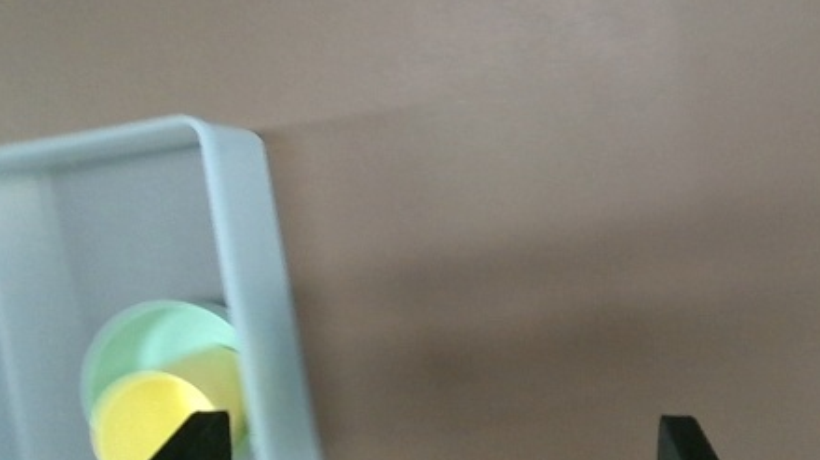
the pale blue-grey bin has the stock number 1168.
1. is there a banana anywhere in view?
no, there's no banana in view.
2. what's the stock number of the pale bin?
1168
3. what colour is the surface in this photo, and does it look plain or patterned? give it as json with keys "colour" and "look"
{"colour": "brown", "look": "plain"}
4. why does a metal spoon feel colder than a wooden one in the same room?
metal conducts heat away from your hand faster than wood does.
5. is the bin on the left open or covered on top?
open on top
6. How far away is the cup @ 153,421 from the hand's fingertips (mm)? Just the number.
336
